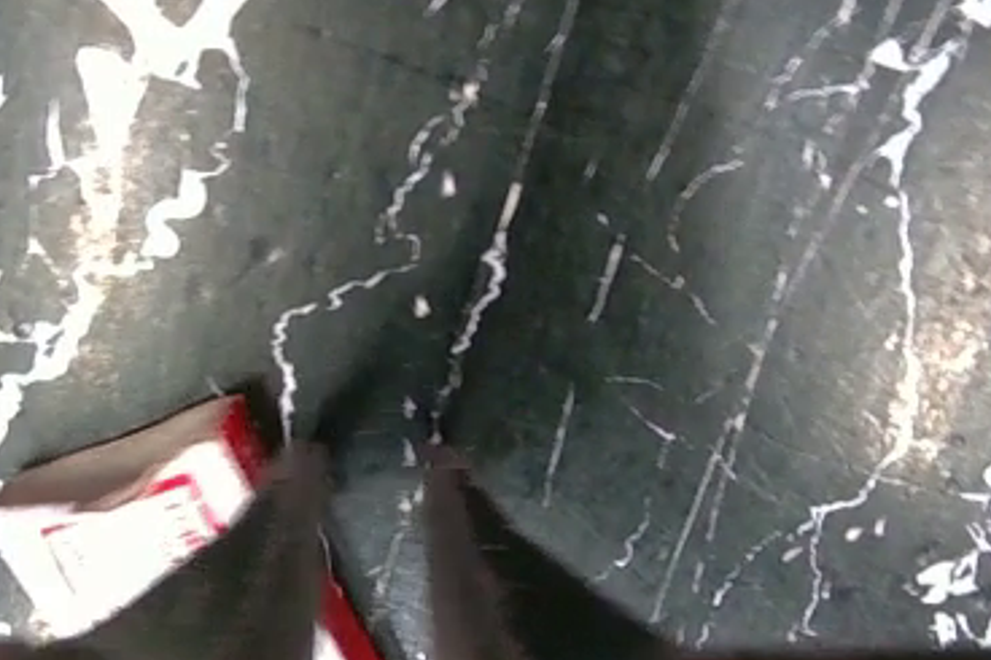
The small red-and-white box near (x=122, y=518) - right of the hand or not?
Nope

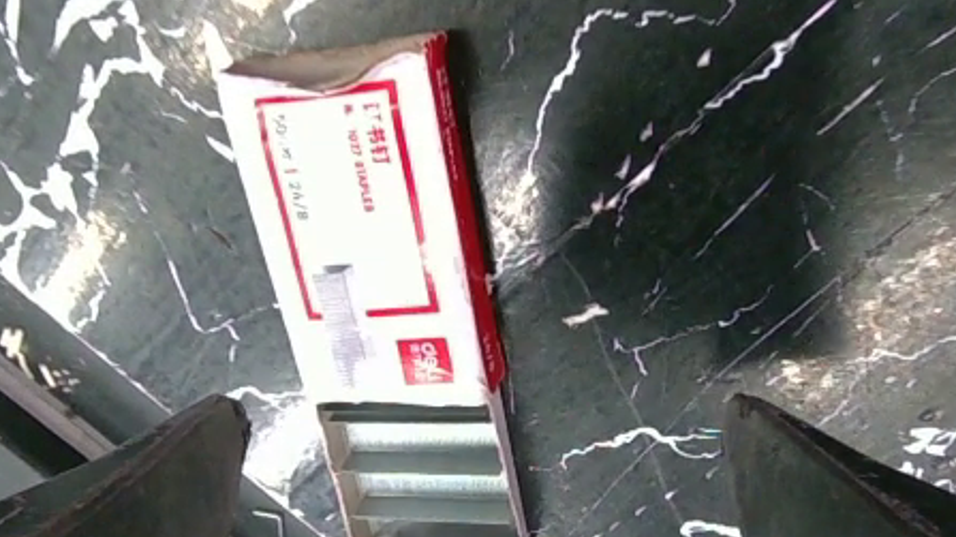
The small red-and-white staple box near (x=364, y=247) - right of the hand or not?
Nope

